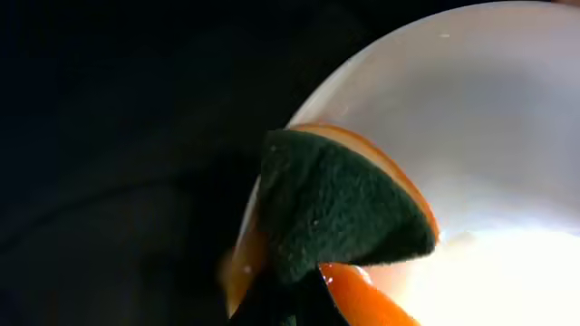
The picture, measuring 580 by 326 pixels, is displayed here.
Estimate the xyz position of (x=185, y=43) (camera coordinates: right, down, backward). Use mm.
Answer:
(-39, -45, -109)

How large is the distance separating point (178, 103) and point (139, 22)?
0.032m

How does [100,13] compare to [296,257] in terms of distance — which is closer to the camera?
[296,257]

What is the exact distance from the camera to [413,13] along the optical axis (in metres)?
0.130

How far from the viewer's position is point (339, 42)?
0.403ft

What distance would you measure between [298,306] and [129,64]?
0.098 metres

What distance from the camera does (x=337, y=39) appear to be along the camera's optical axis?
0.402ft

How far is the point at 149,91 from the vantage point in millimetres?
106

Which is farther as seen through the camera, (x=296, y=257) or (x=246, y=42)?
(x=246, y=42)

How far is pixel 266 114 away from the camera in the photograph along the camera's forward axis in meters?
0.114

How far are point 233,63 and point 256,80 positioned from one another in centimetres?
1.1

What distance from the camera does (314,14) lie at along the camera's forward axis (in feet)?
0.395

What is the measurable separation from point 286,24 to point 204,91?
43 millimetres

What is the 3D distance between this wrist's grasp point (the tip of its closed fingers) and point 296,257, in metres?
0.021

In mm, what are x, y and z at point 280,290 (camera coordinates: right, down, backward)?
(-2, 29, -68)

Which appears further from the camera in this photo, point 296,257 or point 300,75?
point 300,75

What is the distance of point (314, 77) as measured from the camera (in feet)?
0.391

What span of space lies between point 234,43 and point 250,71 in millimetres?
12

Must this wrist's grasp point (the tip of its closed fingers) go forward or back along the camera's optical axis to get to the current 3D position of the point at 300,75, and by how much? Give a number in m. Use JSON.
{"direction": "forward", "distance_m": 0.023}

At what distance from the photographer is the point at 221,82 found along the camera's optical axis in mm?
111

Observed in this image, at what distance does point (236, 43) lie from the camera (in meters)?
0.113

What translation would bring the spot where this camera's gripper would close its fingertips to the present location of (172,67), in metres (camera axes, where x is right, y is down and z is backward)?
(-0.042, -0.069, -0.012)

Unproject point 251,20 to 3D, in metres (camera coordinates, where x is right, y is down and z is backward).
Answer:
(-0.015, -0.056, -0.115)
